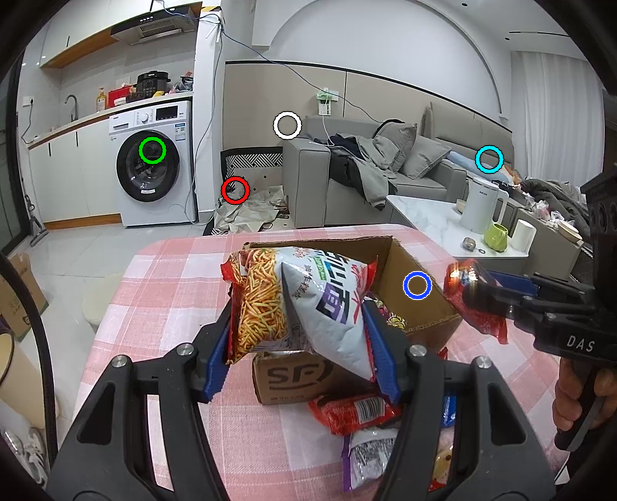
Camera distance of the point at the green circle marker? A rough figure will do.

Approx. 1.5 metres.

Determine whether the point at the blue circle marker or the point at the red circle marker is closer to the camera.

The point at the blue circle marker.

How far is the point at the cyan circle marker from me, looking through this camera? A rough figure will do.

Approx. 2.4 metres.

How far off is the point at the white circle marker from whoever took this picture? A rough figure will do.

Approx. 2.1 metres.

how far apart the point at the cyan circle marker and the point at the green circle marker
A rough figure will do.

Approx. 4.0 metres.

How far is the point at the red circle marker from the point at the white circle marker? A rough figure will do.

Approx. 0.8 metres.

